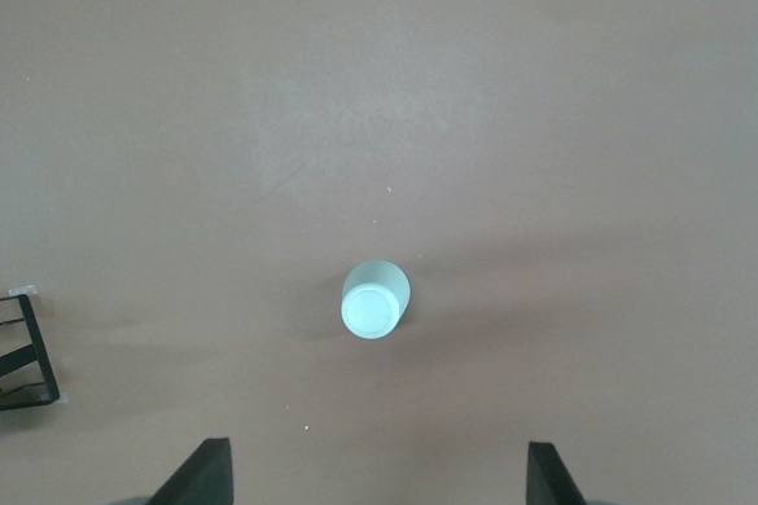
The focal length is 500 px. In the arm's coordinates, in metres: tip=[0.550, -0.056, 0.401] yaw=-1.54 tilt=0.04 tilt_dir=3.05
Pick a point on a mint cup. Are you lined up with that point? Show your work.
Mint cup: pixel (375, 302)
Where the gripper would land: (406, 267)
Gap right in the picture ≈ -0.029 m
Gap up in the picture ≈ -0.021 m
Picture right, in the arm's axes = (cos(yaw), sin(yaw)) = (cos(-1.54), sin(-1.54)) = (0.031, -1.000)
Picture up, in the arm's axes = (-sin(yaw), cos(yaw)) = (1.000, 0.031)
Move = gap right · picture right + gap up · picture up = -0.029 · (0.031, -1.000) + (-0.021) · (1.000, 0.031) = (-0.022, 0.028) m
New position = tip + move = (0.550, -0.056) + (-0.022, 0.028) = (0.528, -0.028) m
Distance to move = √((-0.022)² + 0.028²) = 0.036 m
Lined up (within 0.02 m)? 0.036 ≥ 0.02, so no
